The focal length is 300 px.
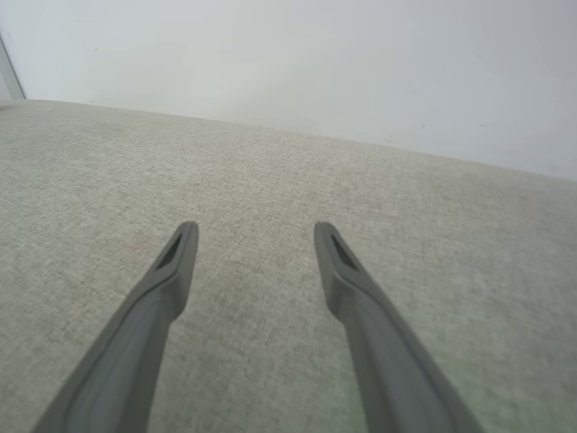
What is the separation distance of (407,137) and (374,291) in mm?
407

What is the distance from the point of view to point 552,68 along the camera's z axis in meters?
0.34

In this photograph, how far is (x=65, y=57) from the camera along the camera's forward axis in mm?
607

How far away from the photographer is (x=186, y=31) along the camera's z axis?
467mm

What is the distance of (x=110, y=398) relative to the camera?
0.05 metres

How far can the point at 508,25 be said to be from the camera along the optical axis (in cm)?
33.4

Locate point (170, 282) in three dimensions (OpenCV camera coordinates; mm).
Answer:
(-33, 19, 79)

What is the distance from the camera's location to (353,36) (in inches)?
15.42

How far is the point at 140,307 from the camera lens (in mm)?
70

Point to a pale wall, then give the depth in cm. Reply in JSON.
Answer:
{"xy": [320, 73], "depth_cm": 43.1}

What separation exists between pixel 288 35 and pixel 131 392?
0.47 metres

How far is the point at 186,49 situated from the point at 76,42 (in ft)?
1.01

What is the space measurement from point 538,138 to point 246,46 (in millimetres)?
413

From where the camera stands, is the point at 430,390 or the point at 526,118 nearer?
the point at 430,390

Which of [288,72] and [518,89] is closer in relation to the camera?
[518,89]

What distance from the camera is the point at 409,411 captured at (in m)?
0.06

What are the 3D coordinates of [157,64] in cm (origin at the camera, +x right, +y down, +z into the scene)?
(-24.8, -29.1, 52.5)

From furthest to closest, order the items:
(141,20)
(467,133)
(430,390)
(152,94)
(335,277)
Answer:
(152,94) > (141,20) > (467,133) > (335,277) > (430,390)
